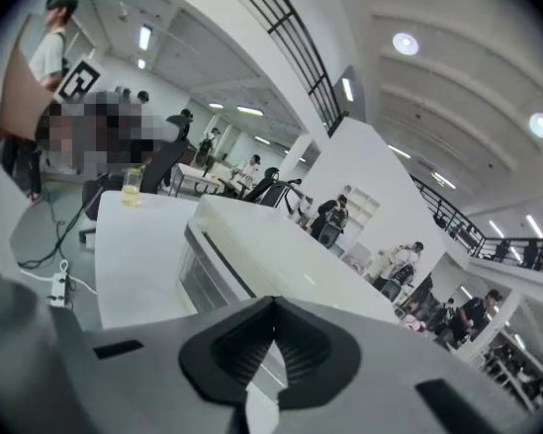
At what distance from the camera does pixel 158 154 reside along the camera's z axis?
0.954 m

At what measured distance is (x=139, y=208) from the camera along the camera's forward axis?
0.484 metres

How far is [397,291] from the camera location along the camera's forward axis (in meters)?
1.891

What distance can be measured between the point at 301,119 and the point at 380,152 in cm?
215.4

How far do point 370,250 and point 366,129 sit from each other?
3.203 m

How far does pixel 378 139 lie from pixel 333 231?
2902 mm

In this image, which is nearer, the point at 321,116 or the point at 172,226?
the point at 172,226

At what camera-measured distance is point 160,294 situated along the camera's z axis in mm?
285

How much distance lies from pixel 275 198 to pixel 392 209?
2684mm

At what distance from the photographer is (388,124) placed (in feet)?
16.706

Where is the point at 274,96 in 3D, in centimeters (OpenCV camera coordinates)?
(6.1, -269.5, 281.1)

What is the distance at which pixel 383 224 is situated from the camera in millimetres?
2916

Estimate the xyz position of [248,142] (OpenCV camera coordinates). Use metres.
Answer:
(-1.086, -3.551, 6.676)

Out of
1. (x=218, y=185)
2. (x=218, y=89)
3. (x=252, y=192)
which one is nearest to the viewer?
(x=252, y=192)

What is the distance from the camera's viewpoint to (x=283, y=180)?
143.34 inches

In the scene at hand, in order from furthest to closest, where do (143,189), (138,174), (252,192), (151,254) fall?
1. (252,192)
2. (143,189)
3. (138,174)
4. (151,254)

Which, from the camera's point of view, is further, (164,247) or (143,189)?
(143,189)

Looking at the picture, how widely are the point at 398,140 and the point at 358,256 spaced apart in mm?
6603

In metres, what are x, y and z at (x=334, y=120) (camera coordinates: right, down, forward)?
(1.891, -2.934, 3.846)

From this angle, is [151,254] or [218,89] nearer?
[151,254]

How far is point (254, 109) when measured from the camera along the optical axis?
356.1 cm

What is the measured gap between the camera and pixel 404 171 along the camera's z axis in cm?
274.8

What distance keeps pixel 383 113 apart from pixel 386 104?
21.99 inches
